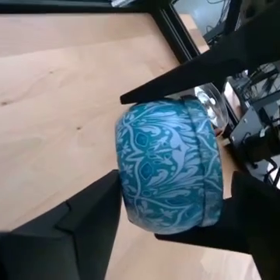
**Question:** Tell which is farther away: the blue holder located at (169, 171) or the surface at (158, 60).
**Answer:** The surface at (158, 60), by depth.

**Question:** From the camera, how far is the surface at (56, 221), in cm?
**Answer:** Somewhere near 6.4 cm.

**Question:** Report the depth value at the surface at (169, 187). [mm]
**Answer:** It's roughly 95 mm from the lens.

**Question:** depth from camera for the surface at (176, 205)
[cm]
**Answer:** Maybe 9.6 cm.

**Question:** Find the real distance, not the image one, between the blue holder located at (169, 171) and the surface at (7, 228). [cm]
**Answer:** Around 17.1 cm, point to point.

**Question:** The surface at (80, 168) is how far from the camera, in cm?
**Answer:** That's 26.8 cm.

